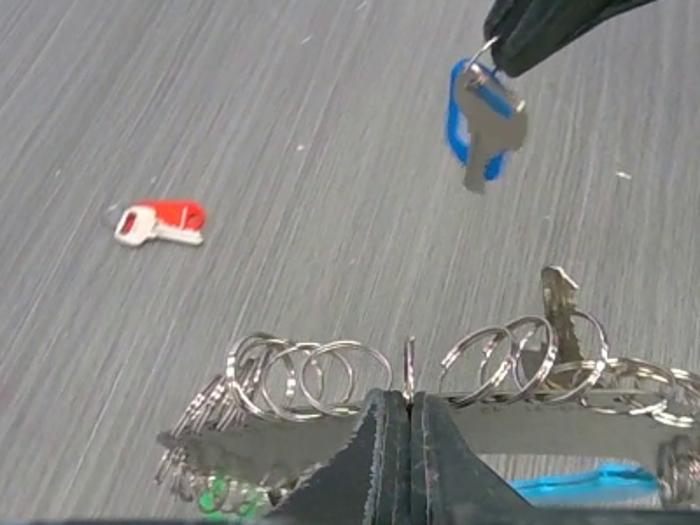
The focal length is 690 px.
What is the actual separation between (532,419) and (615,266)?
23.0cm

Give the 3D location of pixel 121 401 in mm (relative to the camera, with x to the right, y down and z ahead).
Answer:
(-115, 71, 357)

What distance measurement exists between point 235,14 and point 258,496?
402 millimetres

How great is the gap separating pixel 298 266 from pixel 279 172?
69mm

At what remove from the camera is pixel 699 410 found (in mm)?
152

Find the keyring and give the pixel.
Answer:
[562,377]

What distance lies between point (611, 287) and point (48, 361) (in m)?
0.299

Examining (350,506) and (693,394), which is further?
(693,394)

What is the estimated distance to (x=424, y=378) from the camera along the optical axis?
33.7cm

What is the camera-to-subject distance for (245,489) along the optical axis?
0.602ft

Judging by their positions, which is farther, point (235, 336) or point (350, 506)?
point (235, 336)

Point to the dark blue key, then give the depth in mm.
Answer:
(478, 119), 180 mm

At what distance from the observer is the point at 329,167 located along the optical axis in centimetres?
42.0

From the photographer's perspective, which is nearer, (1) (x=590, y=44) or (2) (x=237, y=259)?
(2) (x=237, y=259)

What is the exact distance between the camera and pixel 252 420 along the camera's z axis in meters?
0.169

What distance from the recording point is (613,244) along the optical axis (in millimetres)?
362

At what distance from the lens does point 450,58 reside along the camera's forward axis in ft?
1.491

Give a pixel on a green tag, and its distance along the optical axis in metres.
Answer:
(216, 496), 0.184 metres

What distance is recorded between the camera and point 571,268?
35.8 cm

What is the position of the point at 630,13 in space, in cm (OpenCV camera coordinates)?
(18.7, -16.6, 45.5)

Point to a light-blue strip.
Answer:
(588, 476)
